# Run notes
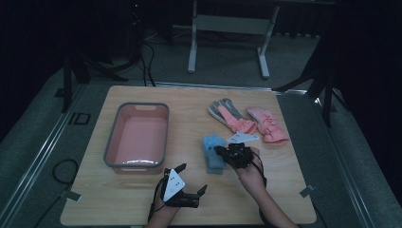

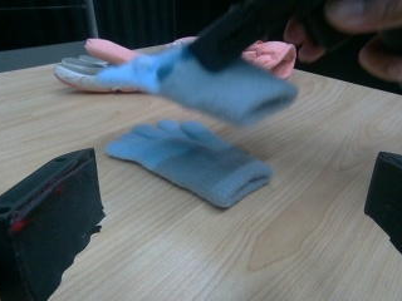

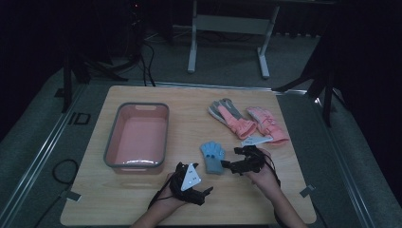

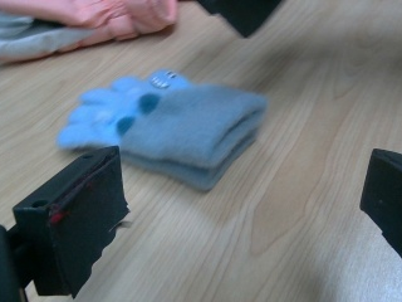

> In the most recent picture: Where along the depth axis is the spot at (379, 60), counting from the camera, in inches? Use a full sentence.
The distance from the camera to the spot at (379, 60) is 8.3 inches.
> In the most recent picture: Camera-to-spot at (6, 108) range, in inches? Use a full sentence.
Looking through the camera, the spot at (6, 108) is about 9.5 inches away.
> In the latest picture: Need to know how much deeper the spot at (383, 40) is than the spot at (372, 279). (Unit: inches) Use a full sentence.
From the camera, the spot at (383, 40) is more distant than the spot at (372, 279) by 4.7 inches.
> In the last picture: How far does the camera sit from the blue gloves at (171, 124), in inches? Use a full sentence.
The image puts the blue gloves at (171, 124) at a depth of 6.1 inches.
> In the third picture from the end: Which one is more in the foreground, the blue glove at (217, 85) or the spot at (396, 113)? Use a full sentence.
Between the blue glove at (217, 85) and the spot at (396, 113), the one that comes first in depth is the blue glove at (217, 85).
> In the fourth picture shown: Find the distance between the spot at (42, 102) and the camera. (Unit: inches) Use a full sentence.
The z-distance from the camera to the spot at (42, 102) is 9.4 inches.
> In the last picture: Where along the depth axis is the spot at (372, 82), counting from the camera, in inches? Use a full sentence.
The depth of the spot at (372, 82) is 7.6 inches.
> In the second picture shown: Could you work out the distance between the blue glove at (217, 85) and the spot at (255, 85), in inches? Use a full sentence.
The blue glove at (217, 85) and the spot at (255, 85) are 0.9 inches apart.
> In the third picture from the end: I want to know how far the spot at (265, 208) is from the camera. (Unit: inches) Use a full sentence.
The spot at (265, 208) is at a depth of 7.3 inches.
